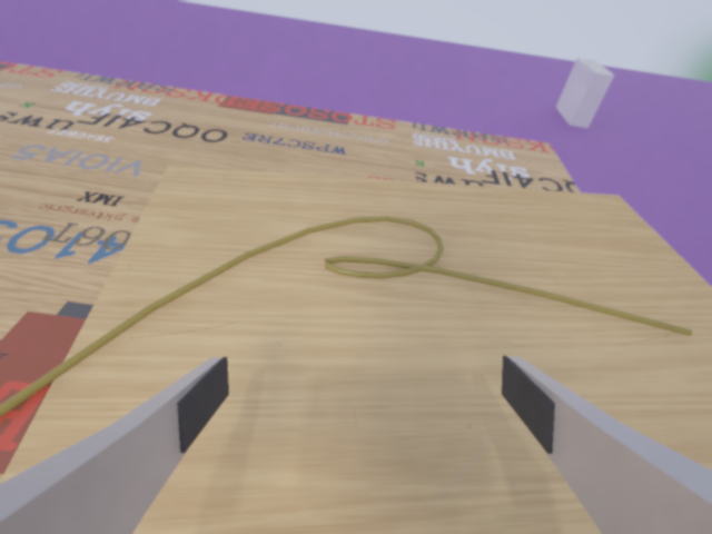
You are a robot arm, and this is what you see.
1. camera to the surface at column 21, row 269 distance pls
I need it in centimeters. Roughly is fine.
22 centimeters
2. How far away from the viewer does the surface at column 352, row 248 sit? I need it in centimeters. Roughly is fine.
27 centimeters
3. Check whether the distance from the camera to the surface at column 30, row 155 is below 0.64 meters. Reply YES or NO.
YES
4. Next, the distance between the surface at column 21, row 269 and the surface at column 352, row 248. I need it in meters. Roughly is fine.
0.18 meters
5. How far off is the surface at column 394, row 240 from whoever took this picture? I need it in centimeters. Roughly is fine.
28 centimeters
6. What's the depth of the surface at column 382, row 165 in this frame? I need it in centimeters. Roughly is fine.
36 centimeters
